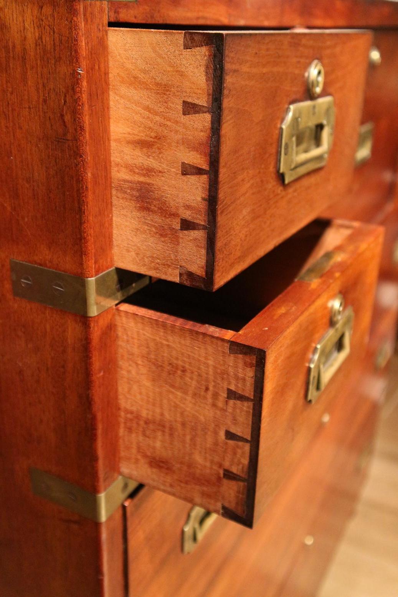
Q1. Tell me the distance between the camera and the brass hardware at (73, 288). In cm, please. Use a full sentence.
A1. The distance from the camera to the brass hardware at (73, 288) comes out to 66.0 cm.

